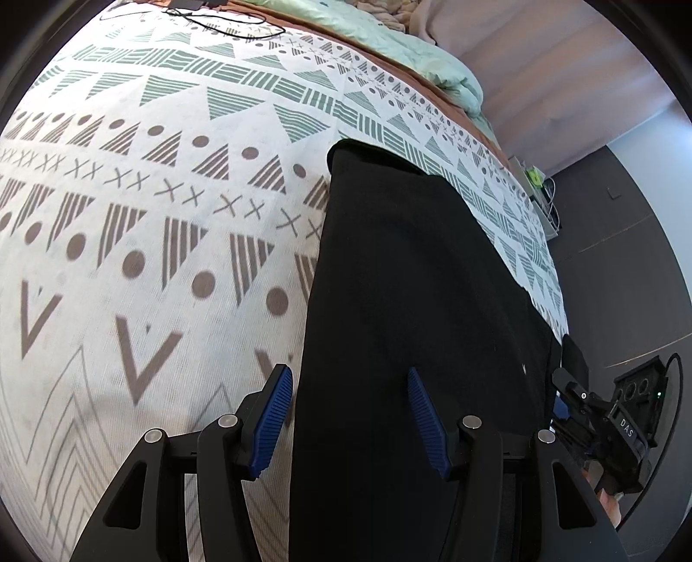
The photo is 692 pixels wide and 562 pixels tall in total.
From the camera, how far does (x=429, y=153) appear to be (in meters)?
0.392

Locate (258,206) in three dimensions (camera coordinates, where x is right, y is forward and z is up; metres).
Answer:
(-0.063, 0.176, 0.067)

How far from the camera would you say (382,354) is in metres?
0.126

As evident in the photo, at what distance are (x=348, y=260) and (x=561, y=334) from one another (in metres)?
0.646

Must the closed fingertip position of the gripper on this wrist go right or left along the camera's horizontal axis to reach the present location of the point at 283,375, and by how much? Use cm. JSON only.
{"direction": "left", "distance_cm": 2.6}

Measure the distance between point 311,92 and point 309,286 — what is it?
11.43 inches

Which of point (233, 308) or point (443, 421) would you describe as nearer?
point (443, 421)

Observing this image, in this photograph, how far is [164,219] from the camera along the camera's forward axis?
0.135 meters

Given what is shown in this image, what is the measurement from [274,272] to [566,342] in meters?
0.665

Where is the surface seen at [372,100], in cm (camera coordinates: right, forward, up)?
(4.7, 36.5, 34.6)

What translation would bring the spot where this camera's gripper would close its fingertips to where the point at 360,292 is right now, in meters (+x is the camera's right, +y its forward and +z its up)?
(0.008, 0.003, 0.039)

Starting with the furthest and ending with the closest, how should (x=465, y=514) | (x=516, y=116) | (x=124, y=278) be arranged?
(x=516, y=116), (x=124, y=278), (x=465, y=514)

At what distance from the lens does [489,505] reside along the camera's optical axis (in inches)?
1.56

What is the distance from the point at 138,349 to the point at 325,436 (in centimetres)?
10.6

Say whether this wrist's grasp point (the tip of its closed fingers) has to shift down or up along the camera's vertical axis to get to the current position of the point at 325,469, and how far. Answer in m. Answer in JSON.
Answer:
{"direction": "down", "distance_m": 0.045}

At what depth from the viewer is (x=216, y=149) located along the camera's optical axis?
17.3cm

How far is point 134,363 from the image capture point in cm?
10.3

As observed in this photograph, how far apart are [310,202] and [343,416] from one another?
163 mm

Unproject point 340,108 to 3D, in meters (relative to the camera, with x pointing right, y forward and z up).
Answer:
(-0.007, 0.296, 0.263)

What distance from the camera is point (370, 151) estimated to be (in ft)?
0.588

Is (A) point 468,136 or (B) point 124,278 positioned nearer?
(B) point 124,278

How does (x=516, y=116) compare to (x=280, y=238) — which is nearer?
(x=280, y=238)

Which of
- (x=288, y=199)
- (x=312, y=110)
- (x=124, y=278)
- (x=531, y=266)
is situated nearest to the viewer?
(x=124, y=278)

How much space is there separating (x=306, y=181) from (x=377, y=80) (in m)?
0.429

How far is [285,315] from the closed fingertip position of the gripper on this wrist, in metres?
0.054

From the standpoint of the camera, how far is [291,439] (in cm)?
13.6

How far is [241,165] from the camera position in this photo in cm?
18.1
